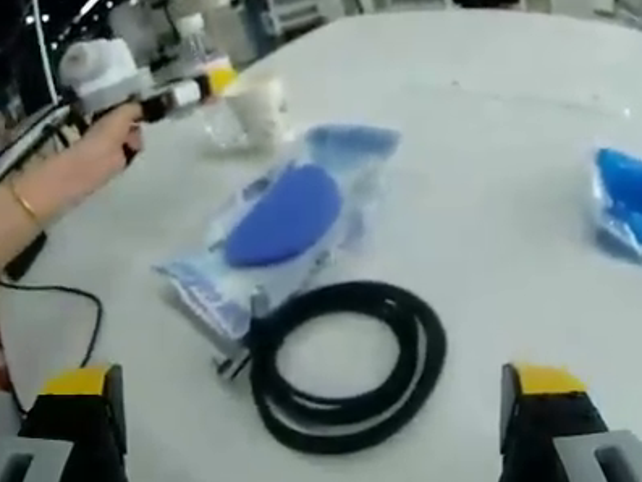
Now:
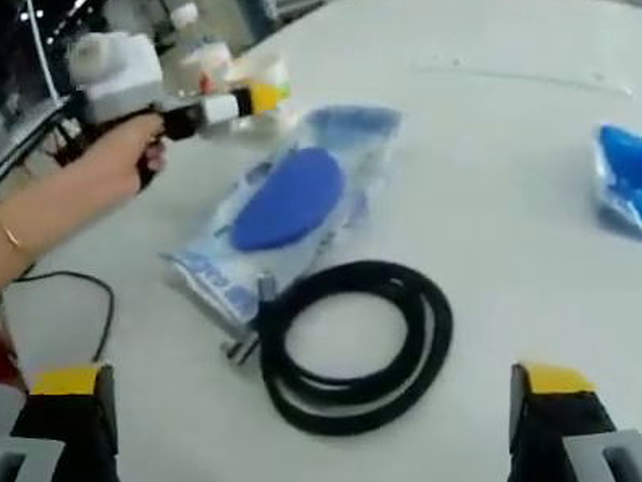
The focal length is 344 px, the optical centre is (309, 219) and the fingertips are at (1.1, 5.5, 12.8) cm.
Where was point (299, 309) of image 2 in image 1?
[291, 327]
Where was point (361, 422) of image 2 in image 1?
[351, 442]
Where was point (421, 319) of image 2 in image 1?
[414, 340]
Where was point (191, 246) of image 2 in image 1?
[185, 260]
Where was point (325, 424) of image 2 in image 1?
[315, 443]
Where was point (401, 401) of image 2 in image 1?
[392, 422]
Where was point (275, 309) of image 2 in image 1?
[267, 326]
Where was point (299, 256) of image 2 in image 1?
[293, 274]
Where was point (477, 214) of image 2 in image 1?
[472, 235]
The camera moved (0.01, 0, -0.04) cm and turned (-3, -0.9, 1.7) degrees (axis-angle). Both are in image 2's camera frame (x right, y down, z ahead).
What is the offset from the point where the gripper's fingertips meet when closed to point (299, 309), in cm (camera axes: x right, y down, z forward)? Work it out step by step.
In image 1: (291, 327)
Lens distortion: small
Corrected for the turn = (291, 327) rotated by (3, 0.9, -1.7) degrees = (300, 308)
Parallax in x = 300 - 299 = 1 px, too small to triangulate
Depth ~ 20.7 cm
Right of the camera = (x - centre x) * depth / focal length = (299 - 309) * 20.7 / 344 = -0.6 cm
Down from the camera = (y - centre y) * depth / focal length = (309 - 219) * 20.7 / 344 = 5.4 cm
From the fingertips = (right, down, depth) - fingertips = (-0.6, 5.4, 20.7) - (1.1, 5.5, 12.8) = (-1.7, -0.1, 7.9) cm
Between the fingers? no
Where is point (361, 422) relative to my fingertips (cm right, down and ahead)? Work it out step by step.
In image 1: (351, 442)
Lens distortion: too large to triangulate
Depth ~ 14.4 cm
Right of the camera ~ 2.5 cm
Down from the camera ~ 9.8 cm
From the fingertips = (right, down, depth) - fingertips = (2.5, 9.8, 14.4) - (1.1, 5.5, 12.8) = (1.4, 4.3, 1.6) cm
Between the fingers? no
